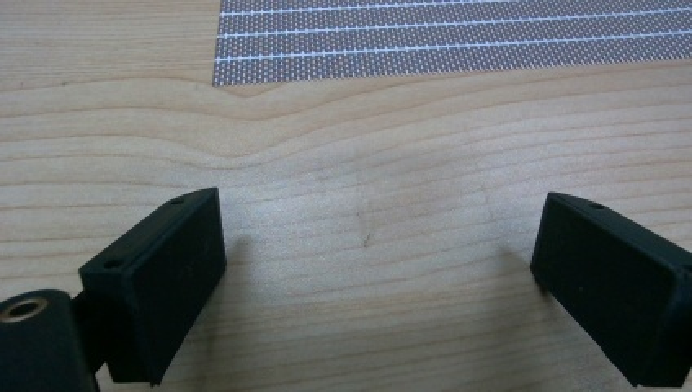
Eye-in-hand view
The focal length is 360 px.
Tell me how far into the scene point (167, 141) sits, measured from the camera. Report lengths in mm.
124 millimeters from the camera.

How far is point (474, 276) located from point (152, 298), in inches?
Somewhere around 3.3 inches.

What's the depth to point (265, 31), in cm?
Somewhere near 14.3 centimeters.

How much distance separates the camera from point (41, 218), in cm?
11.3 centimeters.

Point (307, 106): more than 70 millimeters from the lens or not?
Yes

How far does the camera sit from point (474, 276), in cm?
Its depth is about 10.5 centimeters.

